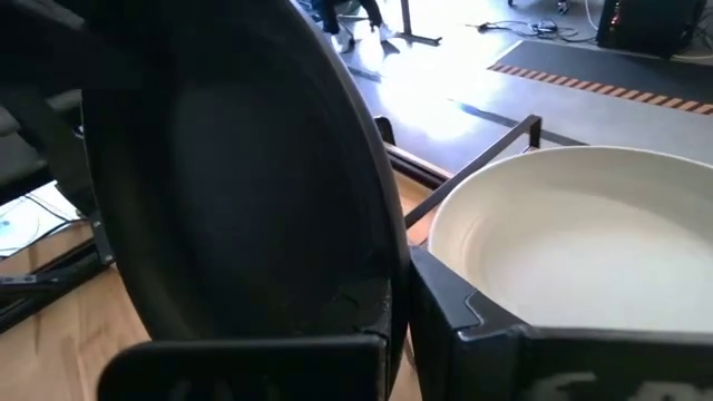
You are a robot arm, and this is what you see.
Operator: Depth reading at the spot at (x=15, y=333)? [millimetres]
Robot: 498 mm
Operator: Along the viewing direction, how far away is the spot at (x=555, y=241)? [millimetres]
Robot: 243 mm
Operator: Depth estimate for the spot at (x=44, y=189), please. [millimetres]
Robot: 771 mm
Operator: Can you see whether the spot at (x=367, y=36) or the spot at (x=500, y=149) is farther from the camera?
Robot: the spot at (x=367, y=36)
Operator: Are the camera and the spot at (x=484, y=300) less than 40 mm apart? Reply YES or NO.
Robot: NO
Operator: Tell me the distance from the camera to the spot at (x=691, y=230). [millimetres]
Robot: 219 mm
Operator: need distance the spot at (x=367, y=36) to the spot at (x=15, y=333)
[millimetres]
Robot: 3656 mm
